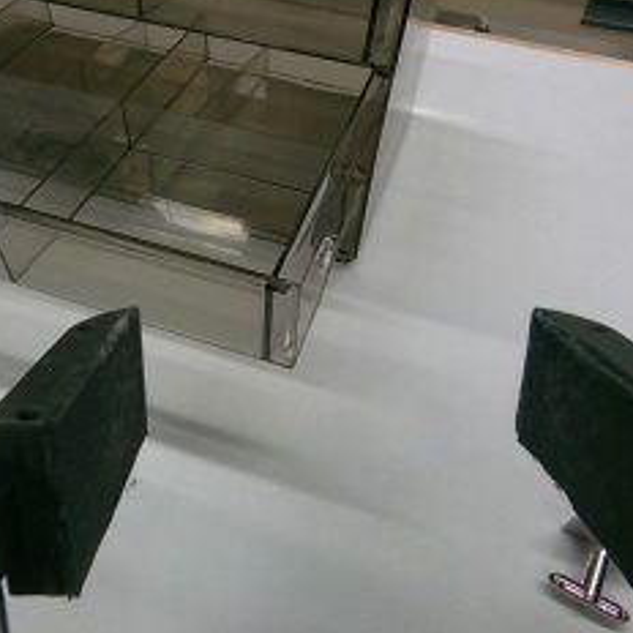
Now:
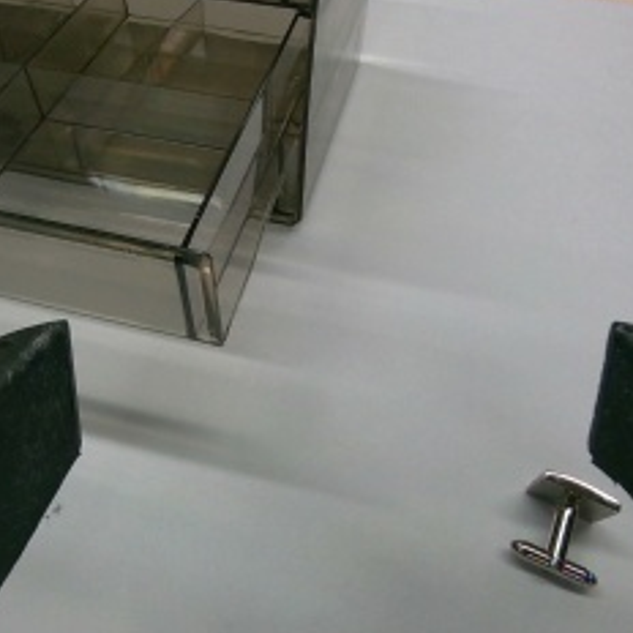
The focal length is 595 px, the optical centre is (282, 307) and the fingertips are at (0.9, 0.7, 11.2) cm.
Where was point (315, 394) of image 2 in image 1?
[367, 422]
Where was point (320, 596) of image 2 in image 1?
[367, 609]
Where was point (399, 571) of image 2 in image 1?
[442, 593]
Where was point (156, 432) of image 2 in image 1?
[219, 444]
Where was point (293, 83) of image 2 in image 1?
[359, 132]
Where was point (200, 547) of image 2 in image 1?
[257, 553]
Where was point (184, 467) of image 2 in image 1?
[243, 479]
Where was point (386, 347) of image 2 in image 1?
[434, 384]
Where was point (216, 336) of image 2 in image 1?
[289, 360]
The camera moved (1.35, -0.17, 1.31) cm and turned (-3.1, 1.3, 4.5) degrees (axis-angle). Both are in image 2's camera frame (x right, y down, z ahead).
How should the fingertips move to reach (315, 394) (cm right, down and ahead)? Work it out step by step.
In image 1: (367, 422)
Lens distortion: small
Corrected for the turn = (367, 422) rotated by (3.1, -1.3, -4.5) degrees = (360, 382)
Parallax in x = 360 - 315 = 45 px
Pixels from centre = 360 - 282 = 78 px
Depth = (focal length * move right - pixels from centre * move ahead) / parallax = (595 * 1.35 - 78 * 1.31) / 45 = (803.25 - 102.18) / 45 = 701.07 / 45 = 15.6 cm
Right of the camera = (x - centre x) * depth / focal length = (315 - 282) * 15.6 / 595 = 0.9 cm
Down from the camera = (y - centre y) * depth / focal length = (394 - 307) * 15.6 / 595 = 2.3 cm
From the fingertips = (right, down, depth) - fingertips = (0.9, 2.3, 15.6) - (0.9, 0.7, 11.2) = (0.0, 1.6, 4.4) cm
Is that point where the fingertips would close? no
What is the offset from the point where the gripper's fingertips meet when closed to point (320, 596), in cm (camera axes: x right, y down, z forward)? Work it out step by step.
In image 1: (367, 609)
Lens distortion: small
Corrected for the turn = (367, 609) rotated by (3.1, -1.3, -4.5) degrees = (373, 562)
Parallax in x = 373 - 320 = 53 px
Pixels from centre = 373 - 282 = 91 px
Depth = (focal length * move right - pixels from centre * move ahead) / parallax = (595 * 1.35 - 91 * 1.31) / 53 = (803.25 - 119.21) / 53 = 684.04 / 53 = 12.9 cm
Right of the camera = (x - centre x) * depth / focal length = (320 - 282) * 12.9 / 595 = 0.8 cm
Down from the camera = (y - centre y) * depth / focal length = (596 - 307) * 12.9 / 595 = 6.3 cm
From the fingertips = (right, down, depth) - fingertips = (0.8, 6.3, 12.9) - (0.9, 0.7, 11.2) = (-0.1, 5.6, 1.7) cm
Is that point where the fingertips would close? no
